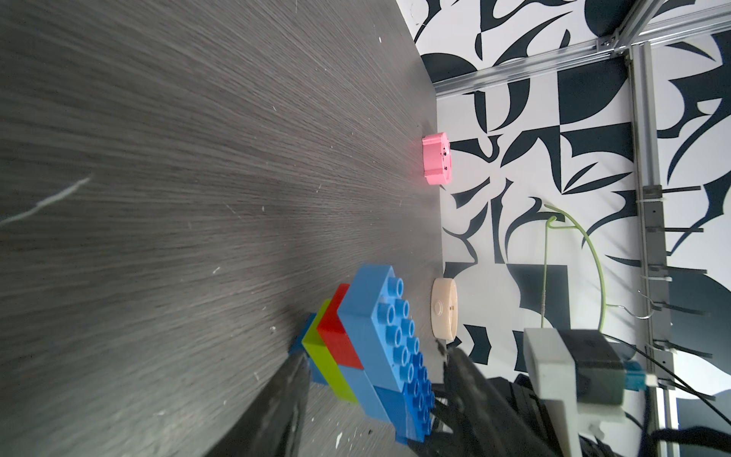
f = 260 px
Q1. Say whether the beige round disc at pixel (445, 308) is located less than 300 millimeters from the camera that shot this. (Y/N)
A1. N.

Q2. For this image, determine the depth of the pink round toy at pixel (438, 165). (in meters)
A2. It's roughly 0.539 meters from the lens.

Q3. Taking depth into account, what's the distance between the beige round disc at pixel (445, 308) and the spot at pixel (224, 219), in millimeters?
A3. Looks like 496 millimeters.

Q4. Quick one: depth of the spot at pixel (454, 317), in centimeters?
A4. It's 58.2 centimeters away.

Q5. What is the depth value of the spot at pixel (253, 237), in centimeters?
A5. Depth: 15.0 centimeters.

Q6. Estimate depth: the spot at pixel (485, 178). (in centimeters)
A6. The depth is 71.0 centimeters.

